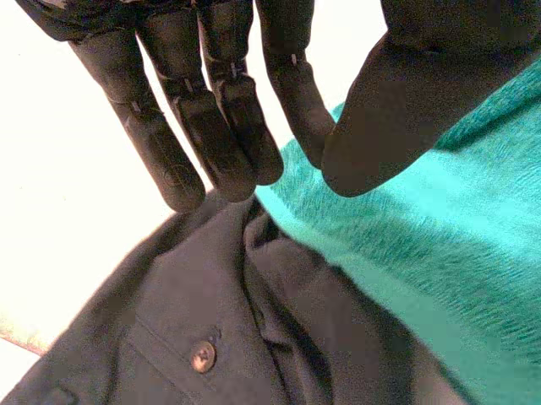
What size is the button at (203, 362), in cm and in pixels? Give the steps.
True size ≈ 1.6 cm
Edge pixels: (203, 342), (203, 373)
Apparent size = 373 − 342 = 31 px
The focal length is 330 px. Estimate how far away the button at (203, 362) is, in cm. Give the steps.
Distance = focal length × true size ÷ apparent size = 330 × 1.6 ÷ 31 = 17.0 cm
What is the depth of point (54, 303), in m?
0.478
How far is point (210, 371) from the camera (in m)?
0.175
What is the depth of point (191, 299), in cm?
19.6
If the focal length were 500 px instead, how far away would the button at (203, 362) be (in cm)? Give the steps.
Distance = focal length × true size ÷ apparent size = 500 × 1.6 ÷ 31 = 25.8 cm
